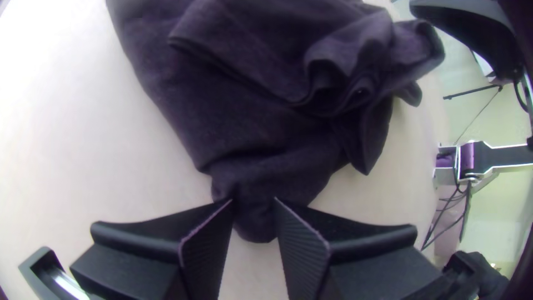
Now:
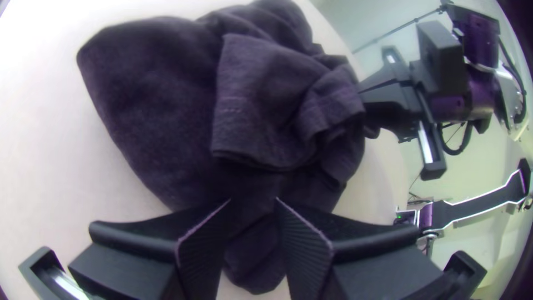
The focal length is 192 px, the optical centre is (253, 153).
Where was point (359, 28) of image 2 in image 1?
out of view
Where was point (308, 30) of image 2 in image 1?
out of view
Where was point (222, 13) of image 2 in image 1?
out of view
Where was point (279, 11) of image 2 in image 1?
out of view
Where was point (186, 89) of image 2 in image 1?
out of view
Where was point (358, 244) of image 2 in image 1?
on the gripper
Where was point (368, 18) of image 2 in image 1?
out of view
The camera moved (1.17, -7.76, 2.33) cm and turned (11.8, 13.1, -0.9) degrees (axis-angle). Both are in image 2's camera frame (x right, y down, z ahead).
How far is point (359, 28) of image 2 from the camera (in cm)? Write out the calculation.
Match in image 1: out of view, so can't triangulate
Depth: about 113.6 cm
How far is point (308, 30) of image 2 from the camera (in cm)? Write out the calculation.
Match in image 1: out of view, so can't triangulate
Depth: about 19.8 cm
